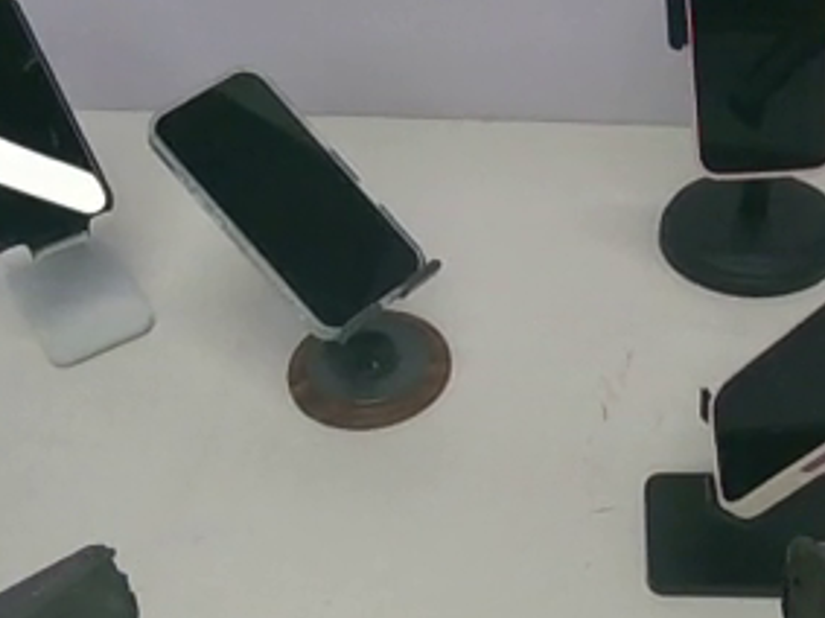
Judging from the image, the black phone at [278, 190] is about six inches long.
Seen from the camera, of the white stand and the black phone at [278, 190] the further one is the white stand.
